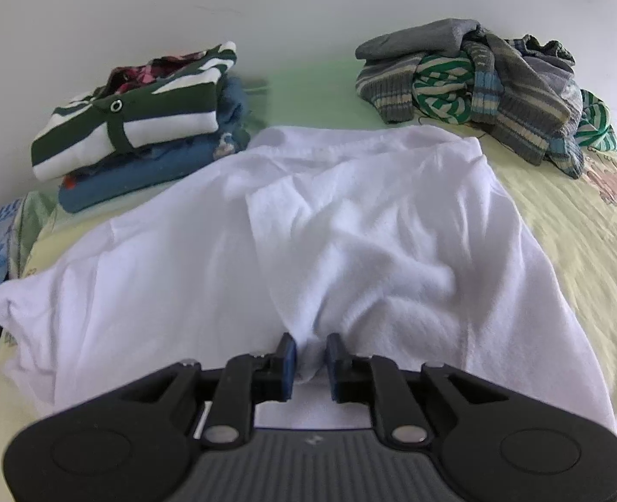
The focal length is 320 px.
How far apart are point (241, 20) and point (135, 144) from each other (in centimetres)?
26.2

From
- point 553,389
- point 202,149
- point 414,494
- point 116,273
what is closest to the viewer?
point 414,494

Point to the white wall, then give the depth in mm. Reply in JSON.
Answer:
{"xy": [308, 14], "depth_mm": 372}

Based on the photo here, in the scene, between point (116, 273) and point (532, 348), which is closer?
point (532, 348)

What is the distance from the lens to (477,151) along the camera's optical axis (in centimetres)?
23.7

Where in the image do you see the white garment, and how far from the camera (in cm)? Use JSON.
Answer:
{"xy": [349, 243], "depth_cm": 18.8}

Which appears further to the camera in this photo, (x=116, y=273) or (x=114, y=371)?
(x=116, y=273)

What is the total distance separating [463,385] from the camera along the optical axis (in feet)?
0.259

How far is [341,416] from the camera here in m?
0.138

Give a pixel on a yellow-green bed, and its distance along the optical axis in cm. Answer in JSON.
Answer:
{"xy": [587, 234], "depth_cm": 20.1}

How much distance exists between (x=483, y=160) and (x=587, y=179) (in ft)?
0.523

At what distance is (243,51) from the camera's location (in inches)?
15.89

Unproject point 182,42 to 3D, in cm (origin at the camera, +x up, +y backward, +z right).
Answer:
(30.7, -37.0, -18.6)

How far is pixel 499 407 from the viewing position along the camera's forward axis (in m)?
0.060

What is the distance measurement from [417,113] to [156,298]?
32.7 cm

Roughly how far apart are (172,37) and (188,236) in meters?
0.347

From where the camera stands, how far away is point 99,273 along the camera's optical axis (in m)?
0.212

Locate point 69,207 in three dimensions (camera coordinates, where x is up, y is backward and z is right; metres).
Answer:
(0.053, -0.294, -0.277)

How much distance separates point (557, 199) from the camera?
231 millimetres

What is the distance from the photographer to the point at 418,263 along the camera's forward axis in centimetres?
18.5
